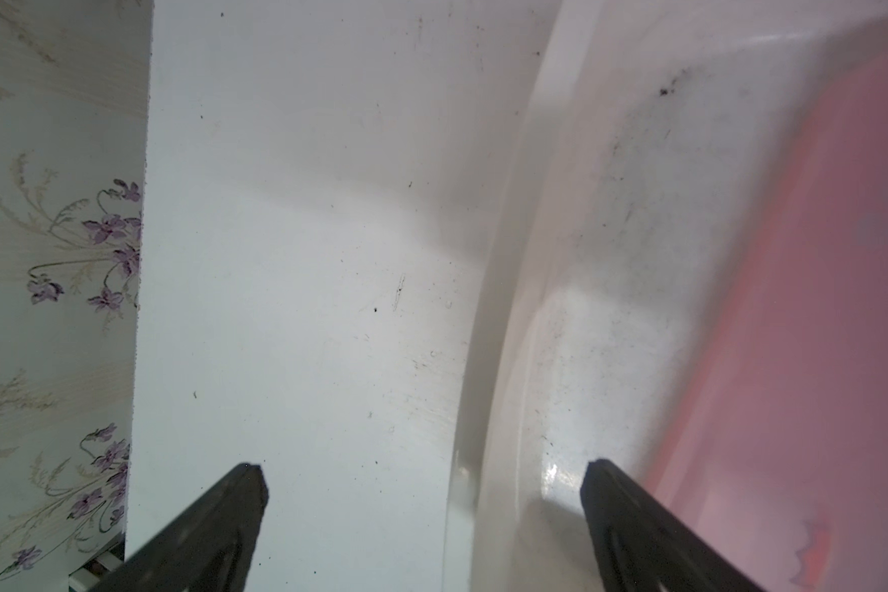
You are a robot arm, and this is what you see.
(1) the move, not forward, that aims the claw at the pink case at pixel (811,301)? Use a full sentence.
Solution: The offset is 14.5 cm to the right and 2.5 cm up.
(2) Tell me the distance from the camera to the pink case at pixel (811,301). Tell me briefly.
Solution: I'd say 12.8 cm.
